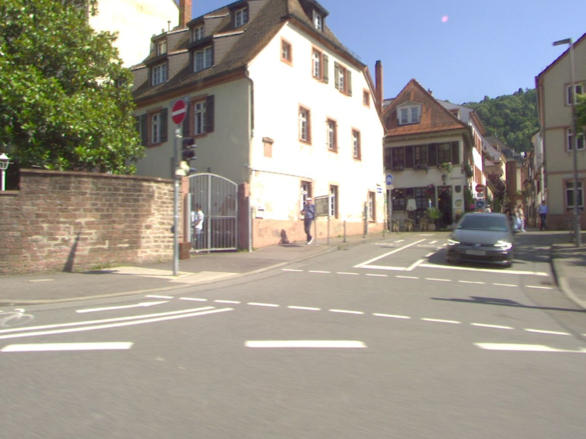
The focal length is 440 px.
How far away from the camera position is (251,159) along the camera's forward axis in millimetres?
16327

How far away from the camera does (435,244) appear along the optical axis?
61.6 ft

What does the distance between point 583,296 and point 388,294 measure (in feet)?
13.0

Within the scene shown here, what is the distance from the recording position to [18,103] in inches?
435

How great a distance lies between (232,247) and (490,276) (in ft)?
29.7

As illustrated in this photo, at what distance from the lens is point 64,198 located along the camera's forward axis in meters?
11.0

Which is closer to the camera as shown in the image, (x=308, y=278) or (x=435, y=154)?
(x=308, y=278)

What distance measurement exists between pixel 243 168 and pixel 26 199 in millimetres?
7613

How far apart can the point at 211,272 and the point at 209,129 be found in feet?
28.0

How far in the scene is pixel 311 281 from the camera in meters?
9.74

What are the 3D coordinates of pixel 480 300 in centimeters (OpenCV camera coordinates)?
(347, 145, 827)

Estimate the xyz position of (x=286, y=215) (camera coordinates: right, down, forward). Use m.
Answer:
(-0.29, -0.18, 18.05)

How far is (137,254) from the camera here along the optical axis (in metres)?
12.2

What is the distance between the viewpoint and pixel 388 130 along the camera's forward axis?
3229cm

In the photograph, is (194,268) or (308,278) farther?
(194,268)

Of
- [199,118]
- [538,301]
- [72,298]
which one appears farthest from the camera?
[199,118]

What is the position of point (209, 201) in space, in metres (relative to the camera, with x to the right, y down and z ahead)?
(-2.88, -0.61, 15.06)

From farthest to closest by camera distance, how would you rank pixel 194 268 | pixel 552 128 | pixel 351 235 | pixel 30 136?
1. pixel 552 128
2. pixel 351 235
3. pixel 30 136
4. pixel 194 268

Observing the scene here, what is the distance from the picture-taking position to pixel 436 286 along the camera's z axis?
31.3 ft

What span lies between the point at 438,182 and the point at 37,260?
26371 millimetres

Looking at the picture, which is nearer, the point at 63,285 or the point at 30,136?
the point at 63,285

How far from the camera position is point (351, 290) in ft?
28.8

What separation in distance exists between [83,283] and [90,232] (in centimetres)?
252
